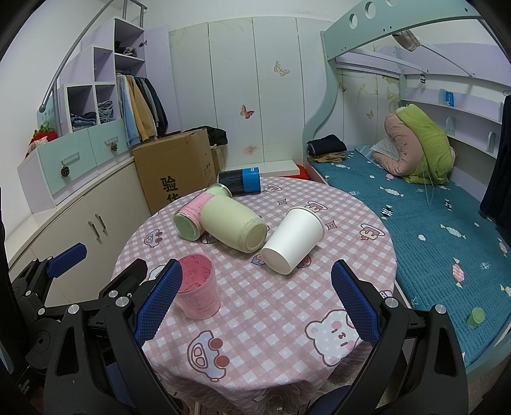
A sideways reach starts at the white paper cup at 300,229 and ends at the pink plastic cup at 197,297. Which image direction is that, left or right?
left
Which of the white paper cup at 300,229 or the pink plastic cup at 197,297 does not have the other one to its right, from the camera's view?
the white paper cup
